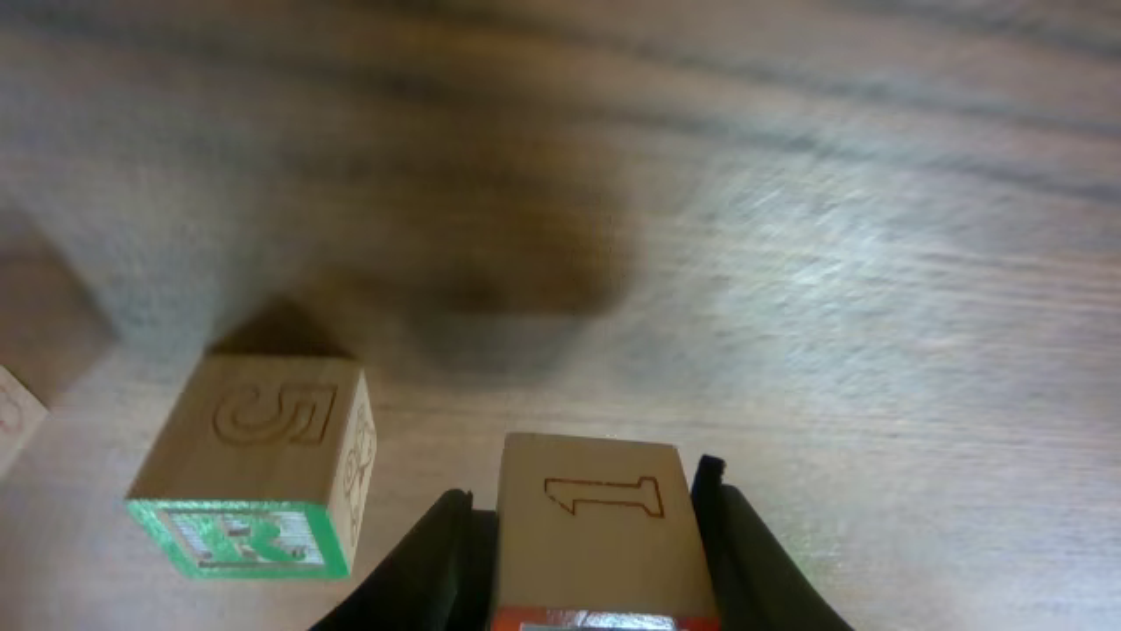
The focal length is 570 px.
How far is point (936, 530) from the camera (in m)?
0.178
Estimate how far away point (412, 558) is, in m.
0.066
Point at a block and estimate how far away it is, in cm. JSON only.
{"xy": [247, 496], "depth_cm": 8.8}
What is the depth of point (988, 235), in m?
0.098
